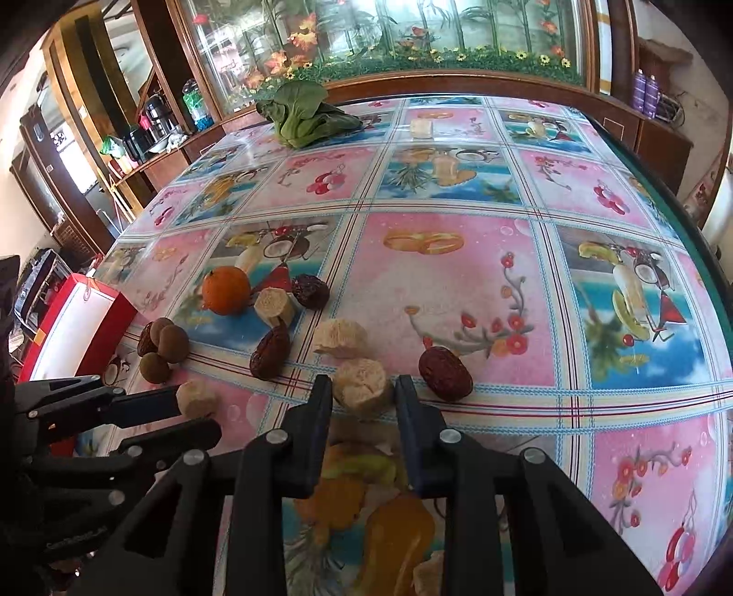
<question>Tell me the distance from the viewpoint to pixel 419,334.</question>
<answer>14.4 centimeters.</answer>
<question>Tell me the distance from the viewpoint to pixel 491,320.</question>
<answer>13.9 centimeters.</answer>
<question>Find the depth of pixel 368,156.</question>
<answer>28.2 centimeters.</answer>
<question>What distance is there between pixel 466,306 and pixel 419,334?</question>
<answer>3.1 centimeters.</answer>
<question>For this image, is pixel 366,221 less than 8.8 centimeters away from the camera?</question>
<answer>No.</answer>
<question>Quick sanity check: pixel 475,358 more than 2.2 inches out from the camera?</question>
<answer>Yes.</answer>
